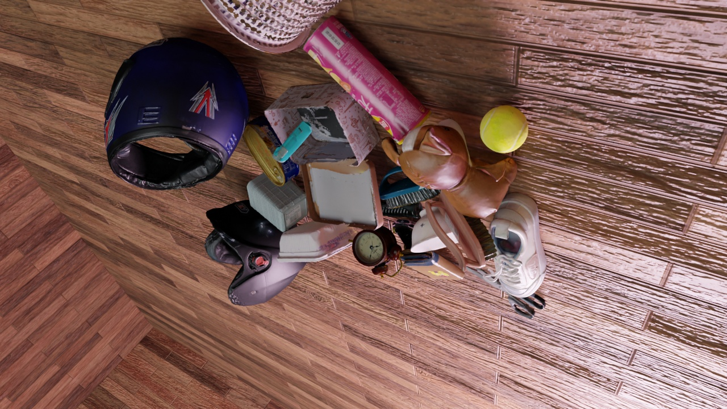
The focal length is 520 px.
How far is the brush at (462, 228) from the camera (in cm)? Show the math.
Opposite edges: (433, 200), (479, 268)
Real span across the view: about 13.3 cm
Span in pixels = sqrt((479 - 433)^2 + (268 - 200)^2) = 82 px
Depth = focal length * real span / span in pixels = 520 * 13.3 / 82 = 84.3 cm
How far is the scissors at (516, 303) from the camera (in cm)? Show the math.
Opposite edges: (466, 269), (545, 305)
Real span across the view: about 16.9 cm
Span in pixels = sqrt((545 - 466)^2 + (305 - 269)^2) = 87 px
Depth = focal length * real span / span in pixels = 520 * 16.9 / 87 = 101.0 cm
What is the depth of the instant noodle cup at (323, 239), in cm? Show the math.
Opposite edges: (279, 242), (351, 242)
Real span across the view: about 15.5 cm
Span in pixels = 351 - 279 = 72 px
Depth = focal length * real span / span in pixels = 520 * 15.5 / 72 = 111.9 cm
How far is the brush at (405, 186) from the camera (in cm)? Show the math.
Opposite edges: (378, 191), (439, 191)
Real span across the view: about 10.9 cm
Span in pixels = 439 - 378 = 61 px
Depth = focal length * real span / span in pixels = 520 * 10.9 / 61 = 92.9 cm
